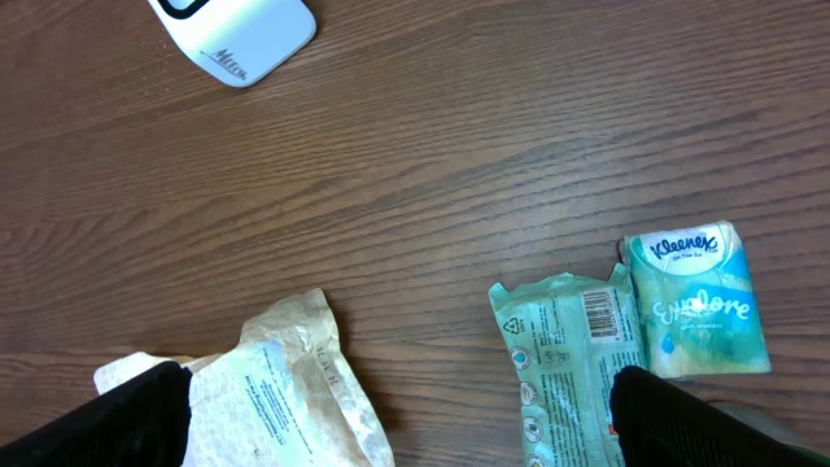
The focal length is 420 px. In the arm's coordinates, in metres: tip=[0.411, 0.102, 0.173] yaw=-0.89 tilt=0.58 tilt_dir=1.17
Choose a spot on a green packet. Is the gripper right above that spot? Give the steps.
Green packet: at (566, 317)
Where the gripper would land: (493, 311)
Offset right in the image ≈ 0.040 m
Offset up in the image ≈ -0.001 m
Image right, in the arm's axes = (cos(yaw), sin(yaw)) = (cos(-0.89), sin(-0.89)) = (0.629, -0.777)
Image up, in the arm's axes = (-sin(yaw), cos(yaw)) = (0.777, 0.629)
Move = offset right × image right + offset up × image up = 0.040 × (0.629, -0.777) + (-0.001) × (0.777, 0.629) = (0.024, -0.032) m
Goal = tip + move = (0.411, 0.102) + (0.024, -0.032) = (0.435, 0.070) m
Distance to move = √(0.024² + (-0.032)²) = 0.040 m
Lined up (within 0.02 m)? 0.040 ≥ 0.02, so no
